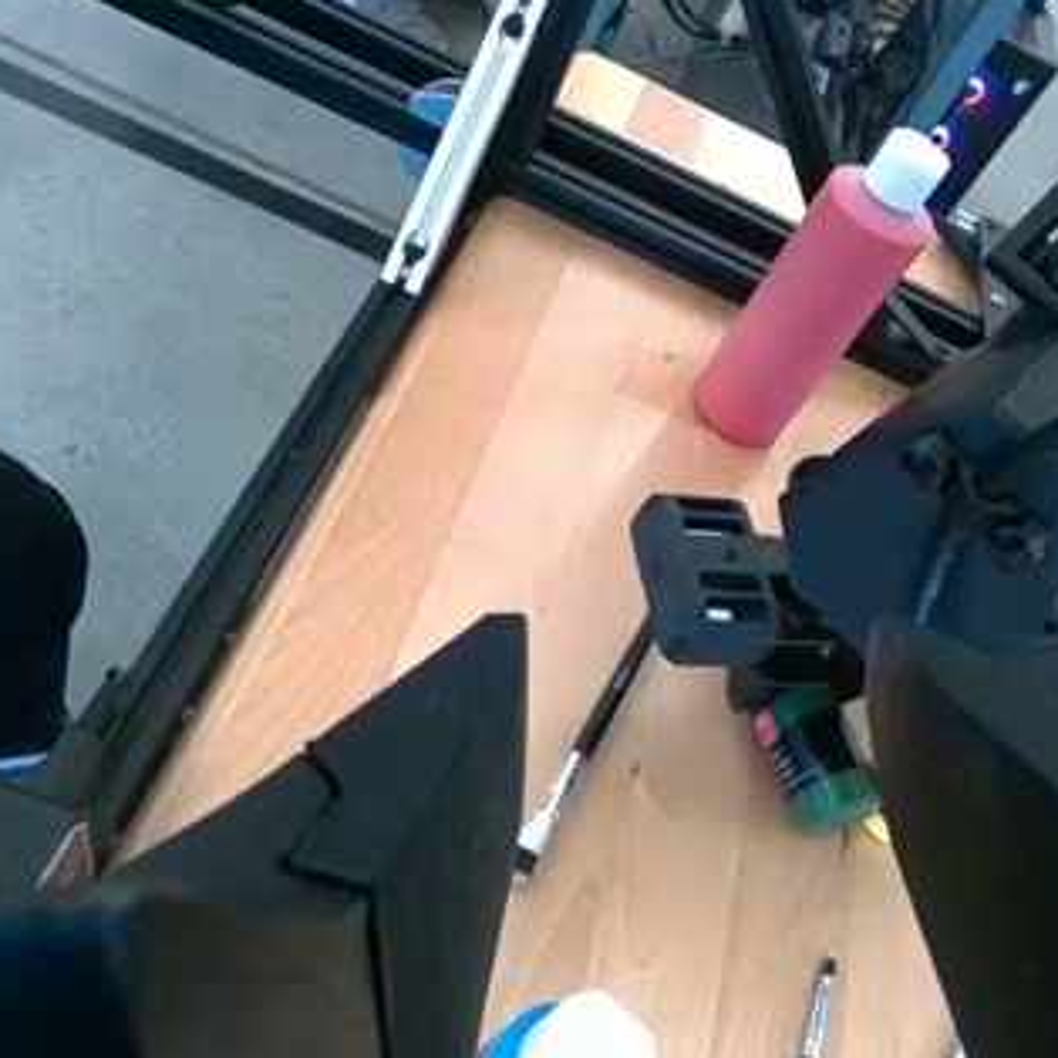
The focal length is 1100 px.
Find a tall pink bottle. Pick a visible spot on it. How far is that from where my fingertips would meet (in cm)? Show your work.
Where the fingertips would meet: pixel (714, 663), depth ≈ 10.9 cm
Tall pink bottle: pixel (864, 234), depth ≈ 44.4 cm
Ahead = object depth - fingertip depth = 44.4 - 10.9 = 33.5 cm
Right of the fingertips ≈ 9.3 cm
Down from the fingertips ≈ -11.7 cm
Total distance = √(ahead² + right² + down²) = √(33.5² + 9.3² + (-11.7)²) = 36.7 cm
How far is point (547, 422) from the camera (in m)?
0.49
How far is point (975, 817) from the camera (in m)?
0.08
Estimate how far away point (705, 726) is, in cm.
42.4
